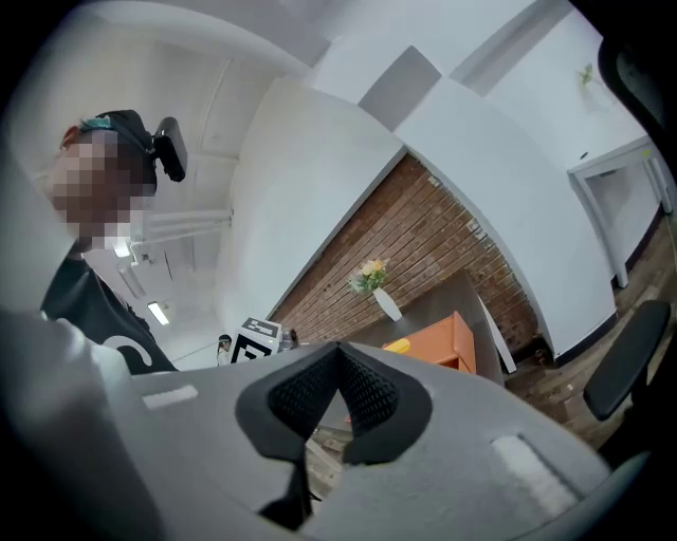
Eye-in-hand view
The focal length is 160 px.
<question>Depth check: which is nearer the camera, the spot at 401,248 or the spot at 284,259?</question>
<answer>the spot at 401,248</answer>
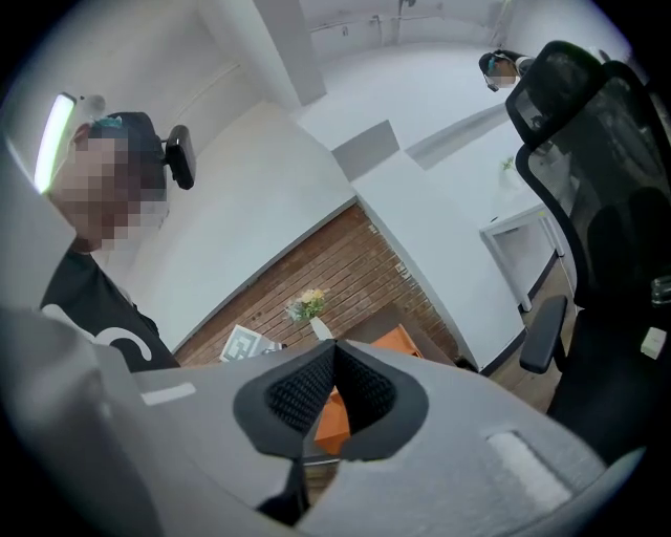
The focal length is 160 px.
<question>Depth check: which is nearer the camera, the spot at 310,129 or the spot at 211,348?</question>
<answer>the spot at 310,129</answer>
